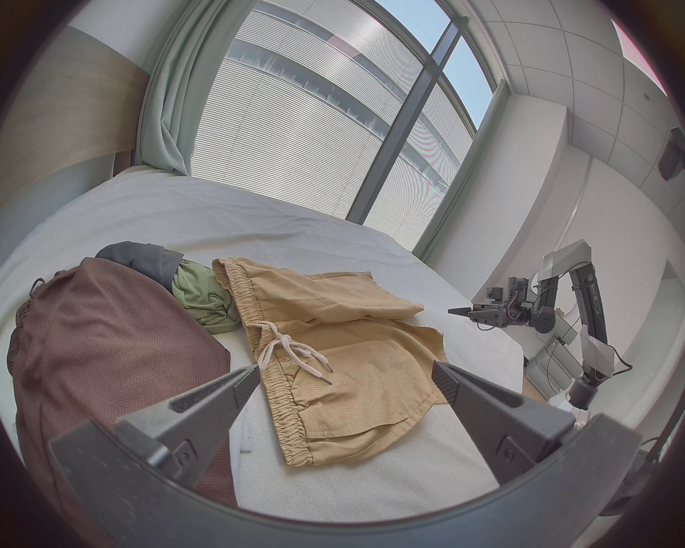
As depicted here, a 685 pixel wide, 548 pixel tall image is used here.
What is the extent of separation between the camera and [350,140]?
1184mm

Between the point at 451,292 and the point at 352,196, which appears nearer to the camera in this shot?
the point at 451,292

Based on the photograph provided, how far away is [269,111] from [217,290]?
1.14 m

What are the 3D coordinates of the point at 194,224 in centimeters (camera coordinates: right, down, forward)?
(-38.8, -13.2, 40.0)

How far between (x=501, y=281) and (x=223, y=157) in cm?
306.6

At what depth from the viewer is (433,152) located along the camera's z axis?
4.876ft

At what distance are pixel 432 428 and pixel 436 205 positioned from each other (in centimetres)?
224.8

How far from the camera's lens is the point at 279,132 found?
91.6cm

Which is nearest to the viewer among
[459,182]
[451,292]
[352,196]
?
[451,292]

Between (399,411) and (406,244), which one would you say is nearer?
(399,411)

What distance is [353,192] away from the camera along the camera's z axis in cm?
148.6

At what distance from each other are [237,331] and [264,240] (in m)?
0.33

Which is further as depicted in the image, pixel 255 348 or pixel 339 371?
pixel 339 371

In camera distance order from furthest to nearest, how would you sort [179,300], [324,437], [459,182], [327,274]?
[459,182], [327,274], [179,300], [324,437]

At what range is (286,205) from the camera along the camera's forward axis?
3.368 ft

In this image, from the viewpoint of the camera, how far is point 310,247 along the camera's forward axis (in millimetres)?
619

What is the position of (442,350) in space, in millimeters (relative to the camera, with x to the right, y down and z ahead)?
(266, 201, 432)

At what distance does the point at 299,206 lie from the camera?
1.15 metres

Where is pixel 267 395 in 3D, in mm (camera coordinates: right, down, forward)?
(-86, 141, 183)

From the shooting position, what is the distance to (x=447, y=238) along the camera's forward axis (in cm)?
194.9

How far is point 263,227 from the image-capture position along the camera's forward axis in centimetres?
58.6

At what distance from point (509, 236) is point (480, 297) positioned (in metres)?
0.74

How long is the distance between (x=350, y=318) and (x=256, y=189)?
111.8cm
